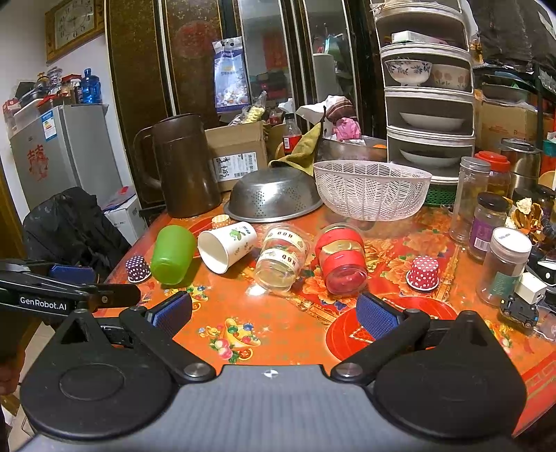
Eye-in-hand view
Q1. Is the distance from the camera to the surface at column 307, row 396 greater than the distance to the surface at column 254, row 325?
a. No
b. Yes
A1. a

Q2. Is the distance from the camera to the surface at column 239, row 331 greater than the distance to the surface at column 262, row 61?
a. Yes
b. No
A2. b

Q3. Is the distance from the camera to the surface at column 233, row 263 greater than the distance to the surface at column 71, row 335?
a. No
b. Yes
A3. b

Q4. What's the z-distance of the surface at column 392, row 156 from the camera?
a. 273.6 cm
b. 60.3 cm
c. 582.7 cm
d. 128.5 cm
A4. b

